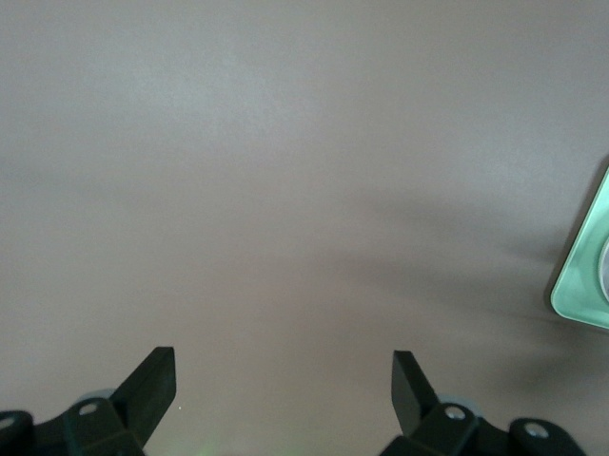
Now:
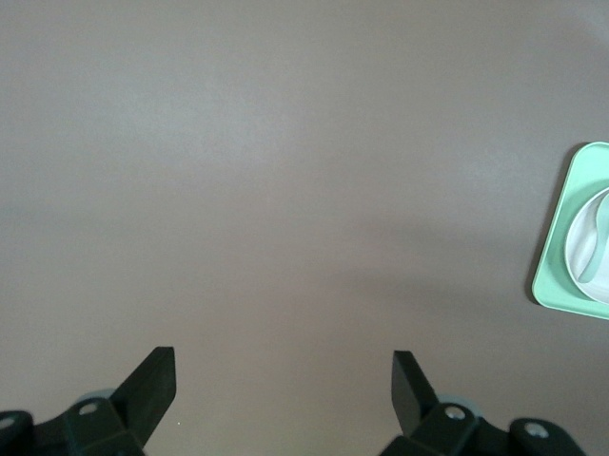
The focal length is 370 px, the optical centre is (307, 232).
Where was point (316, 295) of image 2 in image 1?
[327, 291]
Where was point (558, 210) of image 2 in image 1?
[587, 221]
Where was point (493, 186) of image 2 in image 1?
[521, 189]
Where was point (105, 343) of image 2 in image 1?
[107, 325]
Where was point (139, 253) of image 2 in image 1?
[145, 236]
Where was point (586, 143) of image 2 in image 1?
out of view
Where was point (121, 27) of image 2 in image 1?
out of view
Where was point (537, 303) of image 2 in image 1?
[553, 312]
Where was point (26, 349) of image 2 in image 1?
[26, 326]
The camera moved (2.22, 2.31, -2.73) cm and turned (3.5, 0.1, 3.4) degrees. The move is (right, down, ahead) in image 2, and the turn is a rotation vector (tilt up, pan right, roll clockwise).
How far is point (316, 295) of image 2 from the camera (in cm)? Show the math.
Same point in image 1: (327, 291)
Lens distortion: small
With the camera's turn undone = (327, 291) rotated by (-3.5, -0.1, -3.4) degrees = (331, 313)
Disparity in y = 313 − 295 = 18 px
Pixels from centre = 313 − 232 = 81 px
Depth = (focal length × move down − pixels from centre × move ahead) / disparity = (370 × 2.31 − 81 × (-2.73)) / 18 = (854.7 − (-221.13)) / 18 = 1075.83 / 18 = 59.8 cm
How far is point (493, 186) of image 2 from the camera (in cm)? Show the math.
Same point in image 1: (521, 189)
Lens distortion: small
With the camera's turn undone = (521, 189) rotated by (-3.5, -0.1, -3.4) degrees = (517, 199)
Disparity in x = 517 − 493 = 24 px
Pixels from centre = 517 − 307 = 210 px
Depth = (focal length × move right − pixels from centre × move ahead) / disparity = (370 × 2.22 − 210 × (-2.73)) / 24 = (821.4 − (-573.3)) / 24 = 1394.7 / 24 = 58.1 cm
